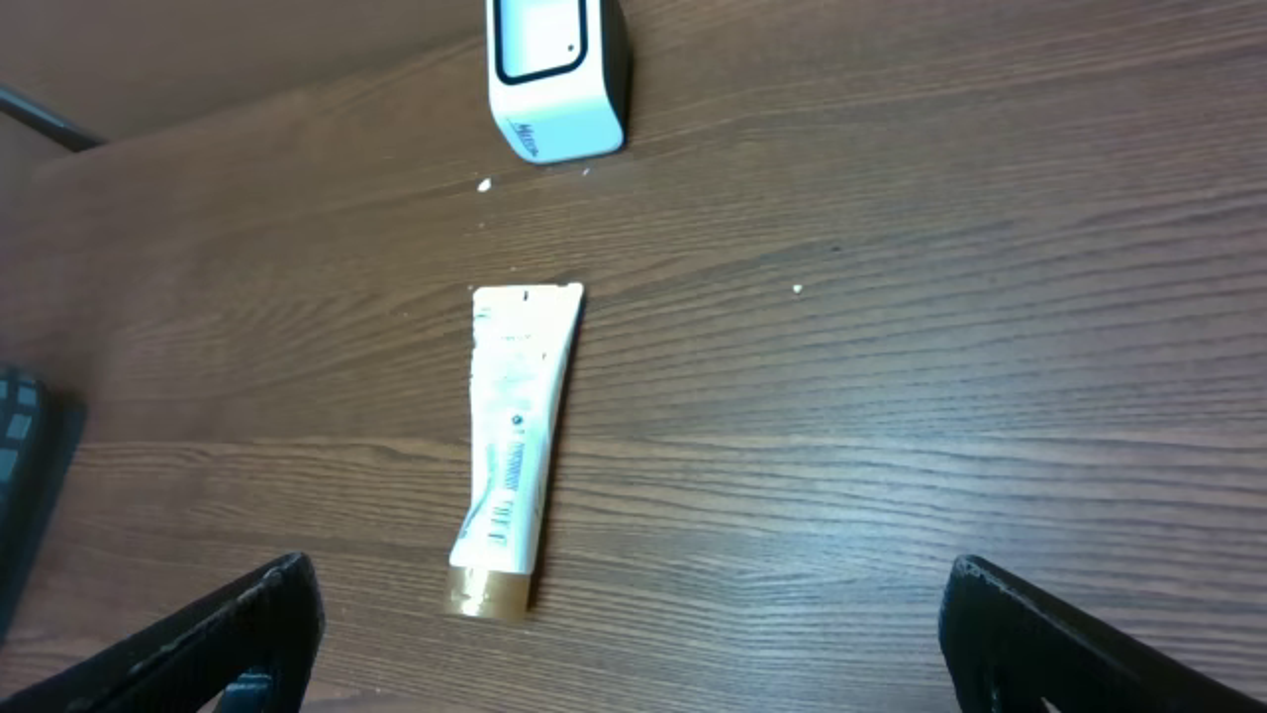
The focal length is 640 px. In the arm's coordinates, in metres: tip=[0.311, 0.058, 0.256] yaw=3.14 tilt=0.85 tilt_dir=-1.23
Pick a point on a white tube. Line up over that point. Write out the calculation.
White tube: at (525, 315)
Going straight down, the gripper lands at: (813, 591)
Offset right in the image ≈ -0.173 m
Offset up in the image ≈ 0.176 m
Image right, in the arm's axes = (cos(yaw), sin(yaw)) = (cos(3.14), sin(3.14)) = (-1.000, 0.002)
Image up, in the arm's axes = (-sin(yaw), cos(yaw)) = (-0.002, -1.000)
Move = offset right · image right + offset up · image up = -0.173 · (-1.000, 0.002) + 0.176 · (-0.002, -1.000) = (0.173, -0.176) m
Target = tip + move = (0.311, 0.058) + (0.173, -0.176) = (0.484, -0.118) m
Length of the move = √(0.173² + (-0.176)²) = 0.247 m
Lined up before the move (within 0.02 m)? 0.247 ≥ 0.02, so no
